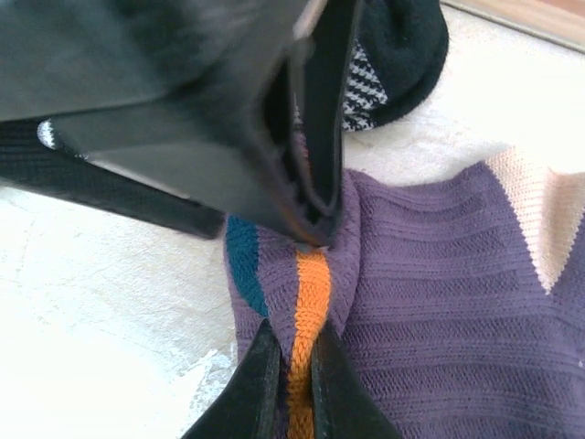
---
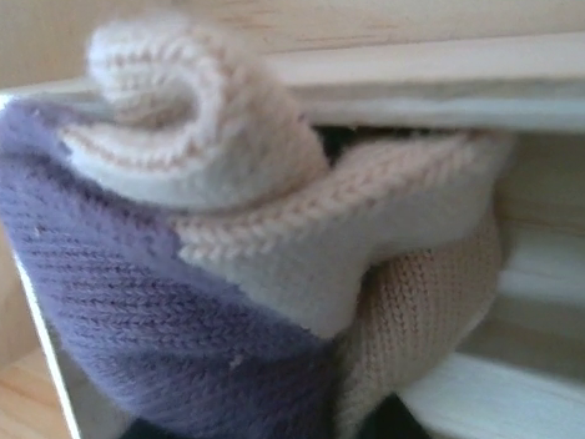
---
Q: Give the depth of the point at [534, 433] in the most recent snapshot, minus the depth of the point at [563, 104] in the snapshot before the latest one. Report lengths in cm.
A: -5.3 centimetres
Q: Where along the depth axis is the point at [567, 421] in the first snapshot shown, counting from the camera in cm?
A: 9.1 centimetres
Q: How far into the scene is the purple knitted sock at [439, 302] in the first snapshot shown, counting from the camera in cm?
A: 10.5 centimetres
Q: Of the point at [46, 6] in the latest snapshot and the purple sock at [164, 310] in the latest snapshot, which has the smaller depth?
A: the purple sock at [164, 310] in the latest snapshot
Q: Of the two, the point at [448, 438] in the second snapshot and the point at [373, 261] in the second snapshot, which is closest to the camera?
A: the point at [373, 261] in the second snapshot
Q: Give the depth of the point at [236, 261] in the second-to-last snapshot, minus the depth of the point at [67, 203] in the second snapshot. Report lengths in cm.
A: 3.3 centimetres
